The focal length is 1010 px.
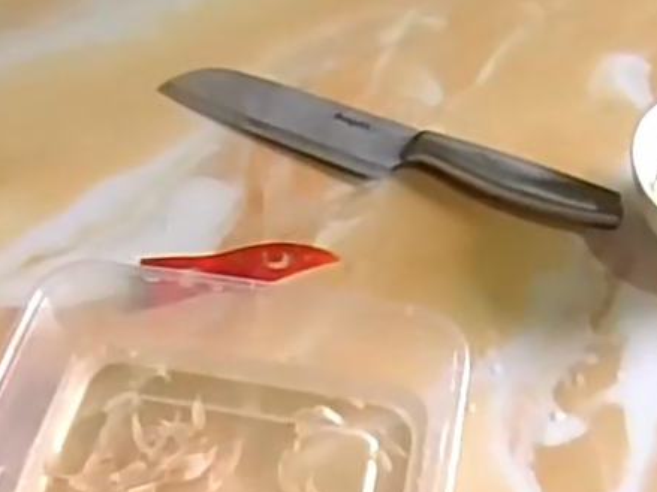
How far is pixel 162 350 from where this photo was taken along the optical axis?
1.661 feet

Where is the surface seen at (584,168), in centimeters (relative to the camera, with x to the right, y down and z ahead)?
(14.9, -4.5, 58.5)

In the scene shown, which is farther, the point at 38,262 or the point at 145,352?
the point at 38,262

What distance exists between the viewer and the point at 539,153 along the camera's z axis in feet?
1.954

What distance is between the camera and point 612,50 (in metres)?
0.637

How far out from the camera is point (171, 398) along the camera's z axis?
48.9 cm

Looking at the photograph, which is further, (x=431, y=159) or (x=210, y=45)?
(x=210, y=45)

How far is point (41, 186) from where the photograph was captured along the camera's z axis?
0.604 m

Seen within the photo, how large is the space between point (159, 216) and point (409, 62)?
19.0 centimetres

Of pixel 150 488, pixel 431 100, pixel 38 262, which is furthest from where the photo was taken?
pixel 431 100

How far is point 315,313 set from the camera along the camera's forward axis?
0.531 meters

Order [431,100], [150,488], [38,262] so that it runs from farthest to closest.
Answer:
[431,100], [38,262], [150,488]

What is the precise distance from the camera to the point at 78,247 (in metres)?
0.564

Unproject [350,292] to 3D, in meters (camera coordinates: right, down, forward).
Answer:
(0.012, 0.025, 0.538)

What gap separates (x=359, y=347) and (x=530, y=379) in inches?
3.40

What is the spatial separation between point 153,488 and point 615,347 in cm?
23.7

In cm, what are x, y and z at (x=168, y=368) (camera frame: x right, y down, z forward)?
(-7.9, 6.1, 49.9)

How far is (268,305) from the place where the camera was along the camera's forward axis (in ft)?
1.752

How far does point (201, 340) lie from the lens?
1.692ft

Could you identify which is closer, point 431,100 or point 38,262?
point 38,262

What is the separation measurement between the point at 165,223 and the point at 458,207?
16.6 centimetres

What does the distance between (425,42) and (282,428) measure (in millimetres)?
287

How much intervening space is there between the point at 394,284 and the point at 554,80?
0.184 meters
